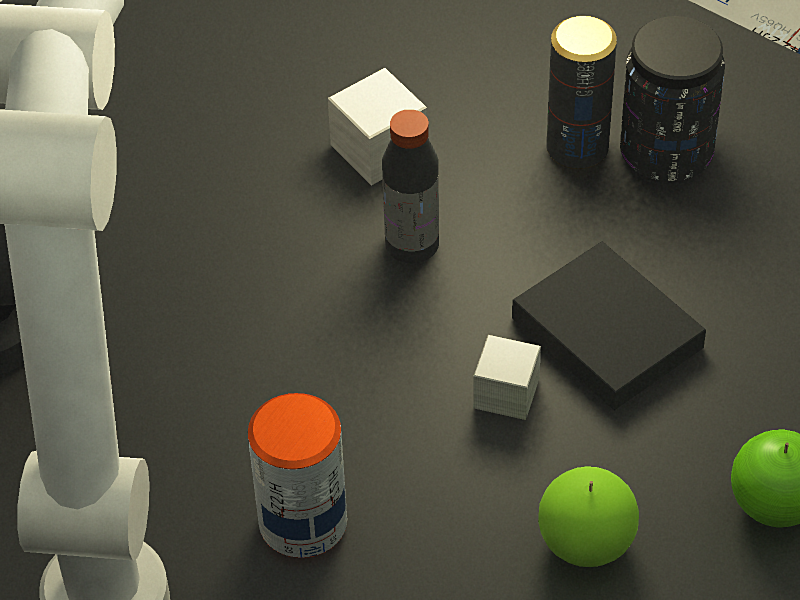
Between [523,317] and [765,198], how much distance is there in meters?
0.249

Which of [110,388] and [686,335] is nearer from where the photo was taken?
[110,388]

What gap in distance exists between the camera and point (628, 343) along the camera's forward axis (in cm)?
173.8

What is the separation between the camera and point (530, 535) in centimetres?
165.6

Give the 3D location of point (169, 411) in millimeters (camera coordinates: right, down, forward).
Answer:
(-179, 87, 1736)

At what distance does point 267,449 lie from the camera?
1561 mm

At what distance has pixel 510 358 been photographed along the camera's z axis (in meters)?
1.709

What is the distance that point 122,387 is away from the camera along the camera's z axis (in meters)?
1.752

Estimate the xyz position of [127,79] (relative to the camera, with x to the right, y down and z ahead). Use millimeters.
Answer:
(-241, -195, 1970)

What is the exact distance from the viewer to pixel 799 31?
3.149m

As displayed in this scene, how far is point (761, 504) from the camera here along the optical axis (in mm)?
1618

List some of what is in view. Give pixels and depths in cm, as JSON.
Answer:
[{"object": "box", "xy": [608, 325], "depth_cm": 175.0}, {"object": "jar", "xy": [672, 98], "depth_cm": 179.6}]

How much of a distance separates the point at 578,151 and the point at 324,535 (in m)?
0.433

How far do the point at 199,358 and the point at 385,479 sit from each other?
190mm

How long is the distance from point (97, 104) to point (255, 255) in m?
0.321

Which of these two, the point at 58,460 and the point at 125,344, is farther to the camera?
the point at 125,344

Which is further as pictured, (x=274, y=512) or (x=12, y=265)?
(x=274, y=512)

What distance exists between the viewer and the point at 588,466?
5.559 feet
